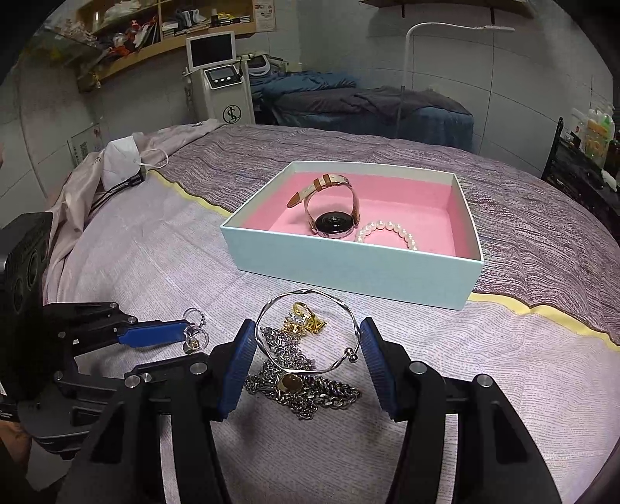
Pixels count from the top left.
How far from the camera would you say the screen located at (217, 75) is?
I'd say 111.2 cm.
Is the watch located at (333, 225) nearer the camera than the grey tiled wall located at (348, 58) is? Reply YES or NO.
YES.
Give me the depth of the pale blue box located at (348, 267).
Depth: 16.2 cm.
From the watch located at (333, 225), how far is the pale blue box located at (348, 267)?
approx 8.5 cm
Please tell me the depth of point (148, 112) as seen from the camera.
Approximately 128.8 cm.
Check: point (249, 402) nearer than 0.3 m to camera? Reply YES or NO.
YES.
